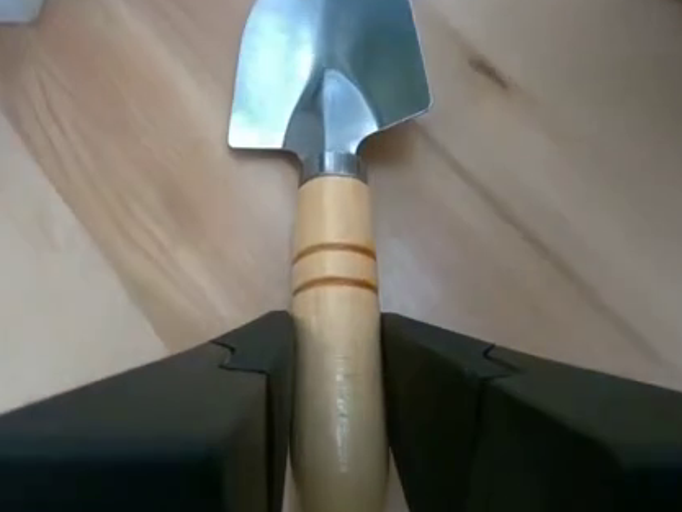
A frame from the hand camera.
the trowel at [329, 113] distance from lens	11.9 cm
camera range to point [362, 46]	12.1 cm
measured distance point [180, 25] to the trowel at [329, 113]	5.1 cm
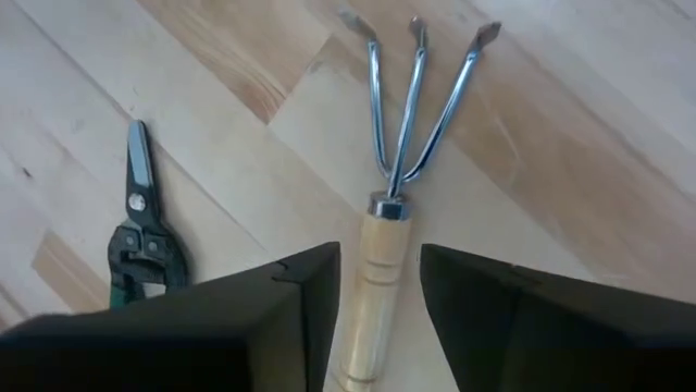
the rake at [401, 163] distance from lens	12.9 cm
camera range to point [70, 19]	15.9 cm
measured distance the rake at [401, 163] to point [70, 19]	16.4 cm
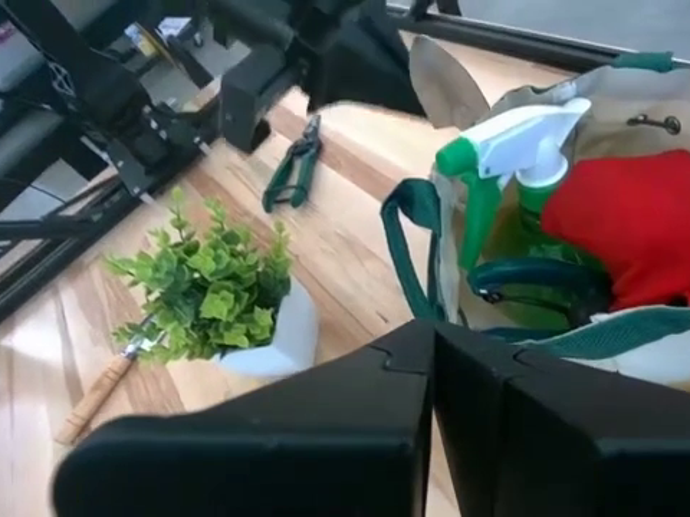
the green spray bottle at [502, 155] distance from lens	21.7 cm
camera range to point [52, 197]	87.8 cm
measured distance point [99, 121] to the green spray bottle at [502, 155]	57.3 cm
